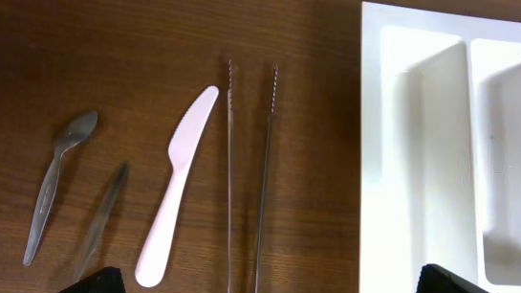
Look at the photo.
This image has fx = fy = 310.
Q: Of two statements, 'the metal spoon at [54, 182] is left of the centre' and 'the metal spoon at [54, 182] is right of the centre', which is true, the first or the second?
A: The first
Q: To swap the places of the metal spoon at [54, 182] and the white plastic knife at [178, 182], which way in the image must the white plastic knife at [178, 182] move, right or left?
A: Left
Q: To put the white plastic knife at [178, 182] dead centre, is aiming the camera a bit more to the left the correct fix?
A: Yes
